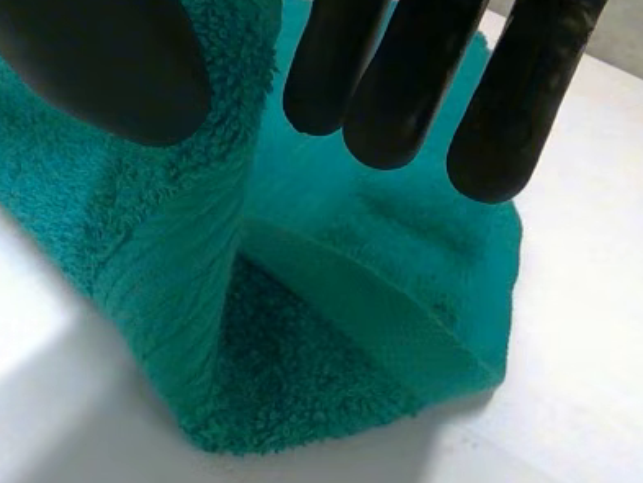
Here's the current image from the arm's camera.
Which is the more faraway one, the spot at pixel (516, 341) or the spot at pixel (532, 444)? -> The spot at pixel (516, 341).
Which has the larger distance to the camera, the spot at pixel (552, 302) or the spot at pixel (606, 469)? -> The spot at pixel (552, 302).
How far off is the spot at pixel (627, 221) from whoever took this picture? -> 32.4 cm.
What's the depth to the spot at pixel (440, 441)? -> 17.3 cm.
Where along the depth axis is the spot at pixel (346, 40), counting from the camera? -> 13.3 cm.
Calculate the distance from the spot at pixel (440, 441) to the spot at pixel (627, 221). -> 20.2 cm.
